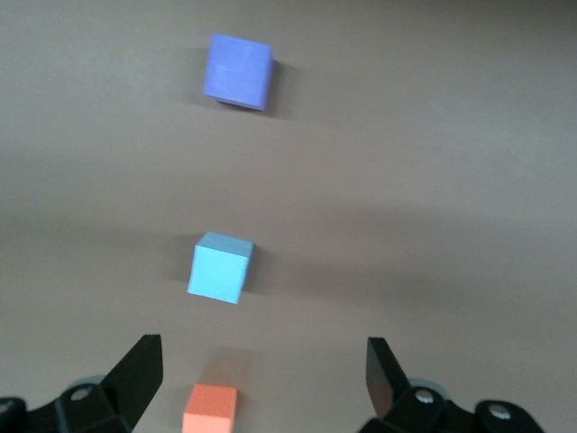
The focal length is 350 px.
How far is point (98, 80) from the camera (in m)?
0.411
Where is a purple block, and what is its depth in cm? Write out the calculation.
Position in the image: (238, 70)
Opposite edges: (232, 105), (245, 39)
Span in pixels = sqrt((245 - 232)^2 + (105 - 39)^2) = 67 px
Real span: about 6.7 cm
Distance = focal length * real span / span in pixels = 350 * 6.7 / 67 = 35.0 cm
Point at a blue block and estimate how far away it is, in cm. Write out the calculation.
Position in the image: (220, 267)
Opposite edges: (212, 297), (227, 235)
Span in pixels = sqrt((227 - 212)^2 + (297 - 235)^2) = 64 px
Real span: about 7.9 cm
Distance = focal length * real span / span in pixels = 350 * 7.9 / 64 = 43.2 cm
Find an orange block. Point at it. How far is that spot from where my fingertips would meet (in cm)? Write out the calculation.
Where the fingertips would meet: pixel (267, 345), depth: about 16.4 cm
Orange block: pixel (210, 410), depth: about 45.9 cm
Ahead = object depth - fingertip depth = 45.9 - 16.4 = 29.5 cm
Right of the fingertips: about -9.6 cm
Down from the fingertips: about 19.6 cm
Straight-line distance = sqrt(ahead^2 + right^2 + down^2) = sqrt(29.5^2 + (-9.6)^2 + 19.6^2) = 36.7 cm
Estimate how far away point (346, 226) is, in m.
0.454
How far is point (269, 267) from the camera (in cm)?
46.5
